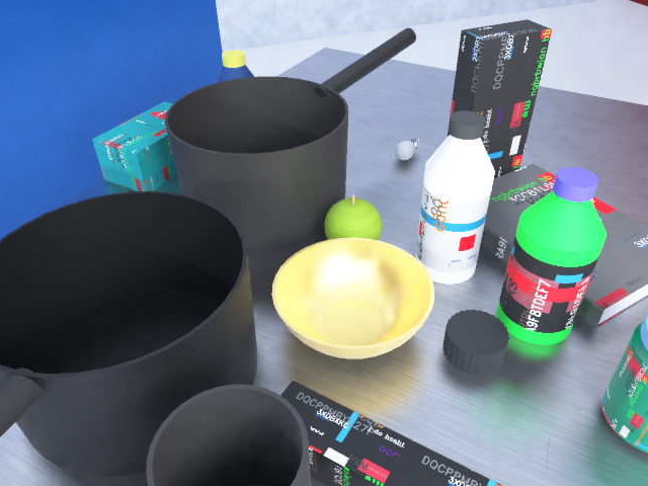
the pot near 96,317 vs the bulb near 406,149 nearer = pot
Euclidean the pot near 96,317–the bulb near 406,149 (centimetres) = 43.0
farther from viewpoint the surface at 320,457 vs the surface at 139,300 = surface at 139,300
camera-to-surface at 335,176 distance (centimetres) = 59.5
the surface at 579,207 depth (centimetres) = 41.2
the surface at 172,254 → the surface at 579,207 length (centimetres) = 35.2
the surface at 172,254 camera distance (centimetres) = 51.2
